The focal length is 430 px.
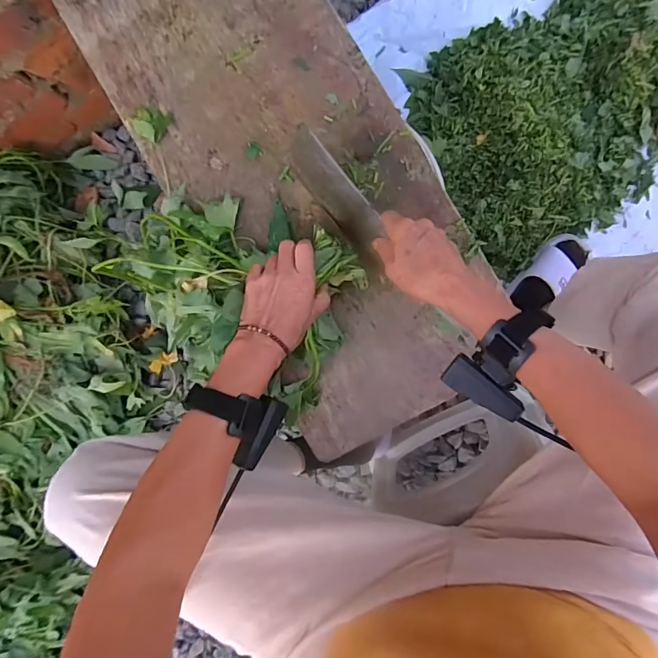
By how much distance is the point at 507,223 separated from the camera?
2.284ft

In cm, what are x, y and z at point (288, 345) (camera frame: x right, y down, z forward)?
(-3.5, 1.3, 43.8)

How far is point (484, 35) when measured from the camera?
667 mm

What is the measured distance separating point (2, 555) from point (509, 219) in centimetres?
117.2

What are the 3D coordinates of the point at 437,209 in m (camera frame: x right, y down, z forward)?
(0.128, -0.141, 0.475)

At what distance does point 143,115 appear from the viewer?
553 mm

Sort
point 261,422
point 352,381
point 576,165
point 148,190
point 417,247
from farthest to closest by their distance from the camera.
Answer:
point 148,190 > point 576,165 > point 352,381 > point 261,422 > point 417,247

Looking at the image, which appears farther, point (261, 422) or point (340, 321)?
point (340, 321)

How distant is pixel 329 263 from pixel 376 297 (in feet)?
0.255

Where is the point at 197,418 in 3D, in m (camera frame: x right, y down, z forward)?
(-0.107, 0.072, 0.392)

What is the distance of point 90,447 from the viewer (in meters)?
0.494

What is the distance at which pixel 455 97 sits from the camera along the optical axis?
680 mm

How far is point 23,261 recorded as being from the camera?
2.760ft

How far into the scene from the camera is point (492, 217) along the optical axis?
2.286 ft

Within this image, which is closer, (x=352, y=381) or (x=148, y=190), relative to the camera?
(x=352, y=381)

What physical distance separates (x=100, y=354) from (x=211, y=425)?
60.6cm

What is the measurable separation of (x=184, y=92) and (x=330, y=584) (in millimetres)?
584

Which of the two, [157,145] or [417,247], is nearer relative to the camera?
[417,247]

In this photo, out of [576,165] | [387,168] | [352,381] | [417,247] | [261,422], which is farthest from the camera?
[576,165]

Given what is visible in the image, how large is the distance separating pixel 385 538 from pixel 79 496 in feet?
0.975

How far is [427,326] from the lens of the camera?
0.496m

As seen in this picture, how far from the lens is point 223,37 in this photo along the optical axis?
0.520 metres

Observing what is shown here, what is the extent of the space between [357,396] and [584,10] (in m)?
0.731
